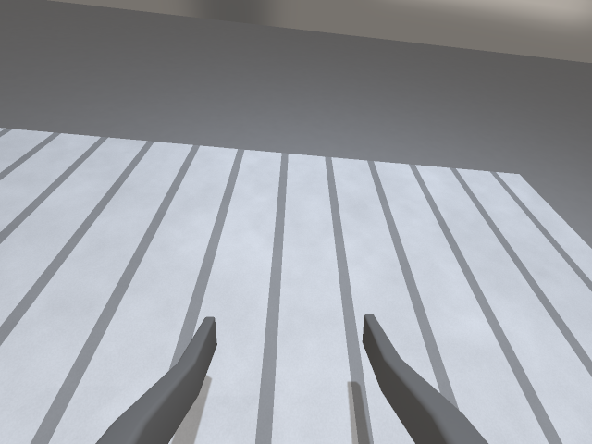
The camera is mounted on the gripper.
Operator: Which of pixel [309, 241] and pixel [359, 115] is the camera farther from?
Robot: pixel [359, 115]
Operator: Pixel [574, 225] — depth?
Robot: around 49.6 inches
Operator: Verify: pixel [18, 229] has smaller depth from the camera than pixel [474, 158].
Robot: yes
